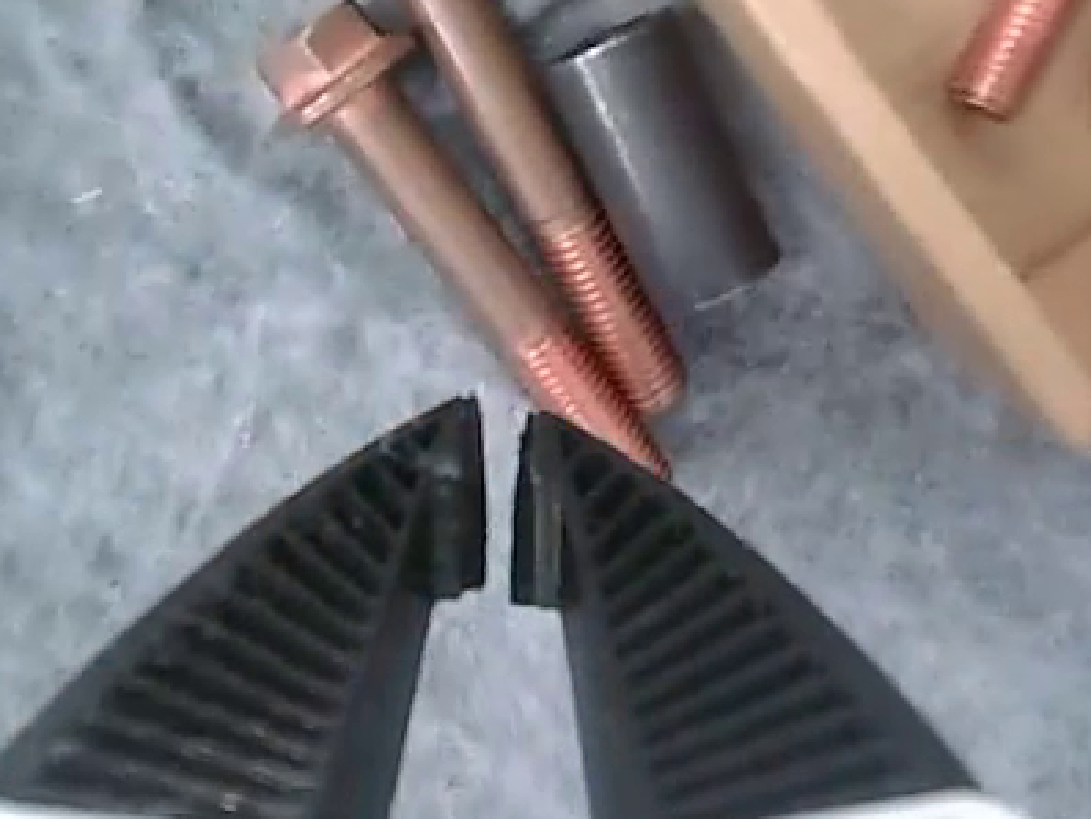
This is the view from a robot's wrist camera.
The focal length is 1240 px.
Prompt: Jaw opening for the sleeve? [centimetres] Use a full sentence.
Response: To grasp the sleeve, the gripper must open about 1.8 cm.

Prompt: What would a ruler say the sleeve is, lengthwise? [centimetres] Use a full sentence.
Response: Based on the photo, the length of the sleeve is estimated at 3.6 cm.

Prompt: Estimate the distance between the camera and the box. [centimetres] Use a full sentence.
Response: Relative to the camera, the box sits at a depth of 12.1 cm.

